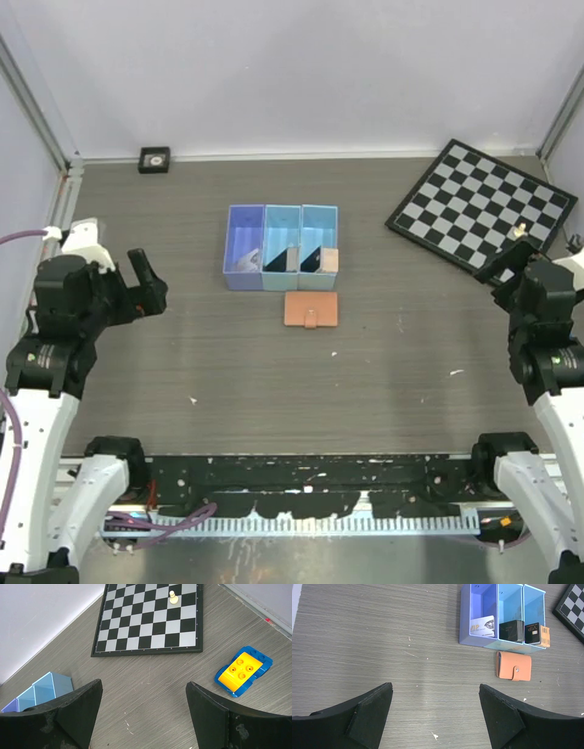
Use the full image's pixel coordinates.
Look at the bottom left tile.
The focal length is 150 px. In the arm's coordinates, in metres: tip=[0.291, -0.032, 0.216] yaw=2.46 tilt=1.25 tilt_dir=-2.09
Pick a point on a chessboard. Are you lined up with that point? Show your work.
Chessboard: pixel (148, 616)
Where the gripper would land, going straight down: (185, 702)
Error right in the image: about -0.075 m
Error up in the image: about 0.225 m
Image right, in the arm's axes = (cos(yaw), sin(yaw)) = (cos(2.46), sin(2.46)) = (-0.777, 0.630)
Image up, in the arm's axes = (-sin(yaw), cos(yaw)) = (-0.630, -0.777)
Move = error right * image right + error up * image up = -0.075 * (-0.777, 0.630) + 0.225 * (-0.630, -0.777) = (-0.083, -0.222) m
Goal = tip + move = (0.291, -0.032) + (-0.083, -0.222) = (0.208, -0.254) m
Distance to move = sqrt((-0.083)^2 + (-0.222)^2) = 0.237 m
Lined up (within 0.02 m)? 0.237 >= 0.02, so no
